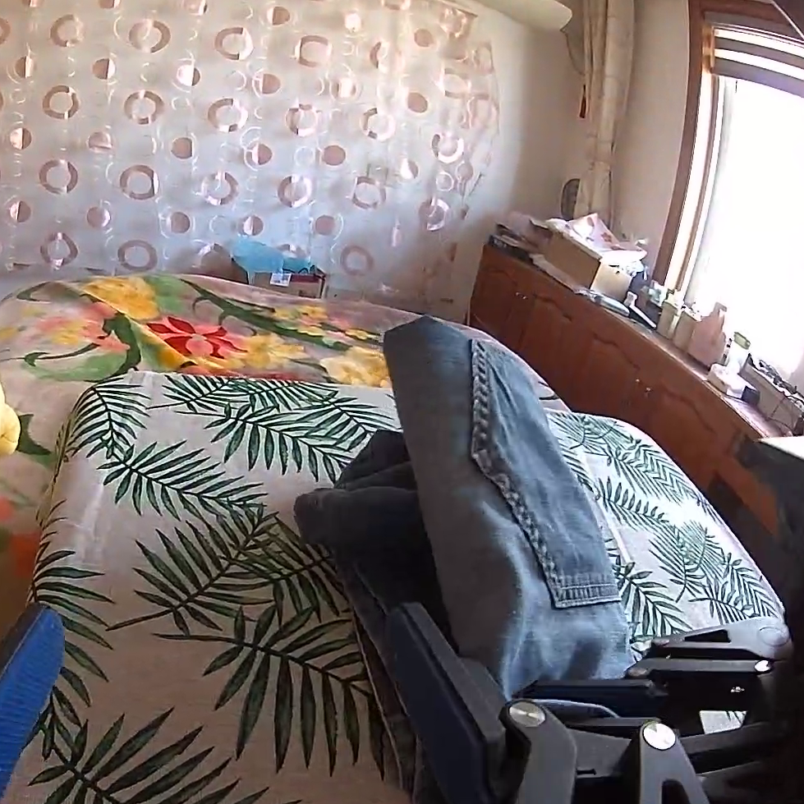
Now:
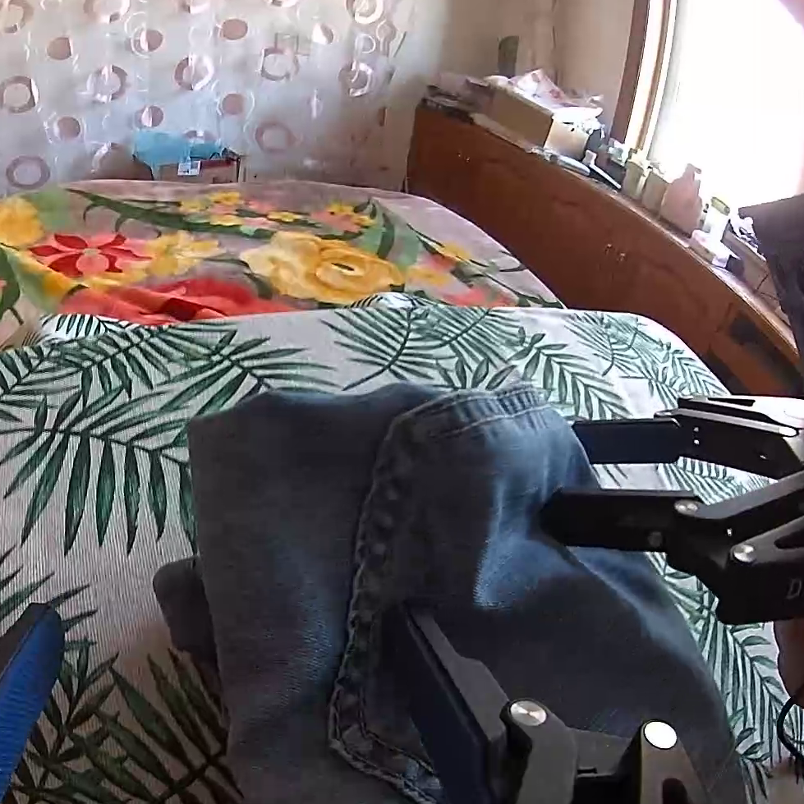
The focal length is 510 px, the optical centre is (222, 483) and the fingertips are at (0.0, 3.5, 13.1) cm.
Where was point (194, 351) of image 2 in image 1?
[313, 397]
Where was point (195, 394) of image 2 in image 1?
[314, 418]
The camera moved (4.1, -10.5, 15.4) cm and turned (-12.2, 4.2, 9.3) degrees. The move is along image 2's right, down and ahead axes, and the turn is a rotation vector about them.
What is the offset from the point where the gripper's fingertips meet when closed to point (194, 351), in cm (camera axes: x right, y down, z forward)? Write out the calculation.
In image 1: (313, 397)
Lens distortion: small
Without the rotation = (313, 397) rotated by (12.2, -4.2, -9.3) degrees = (254, 270)
Disparity in y = 270 - 351 = -81 px
Pixels from centre = 270 - 483 = -213 px
Depth = (focal length × move down - pixels from centre × move ahead) / disparity = (510 × (-10.5) - (-213) × 15.4) / (-81) = (-5355 - (-3280.2)) / (-81) = -2074.8 / (-81) = 25.6 cm
Right of the camera ≈ -1.5 cm
Down from the camera ≈ -6.8 cm
From the fingertips = (right, down, depth) - fingertips = (-1.5, -6.8, 25.6) - (0.0, 3.5, 13.1) = (-1.5, -10.3, 12.5) cm
Would the fingertips close on that exact spot? no
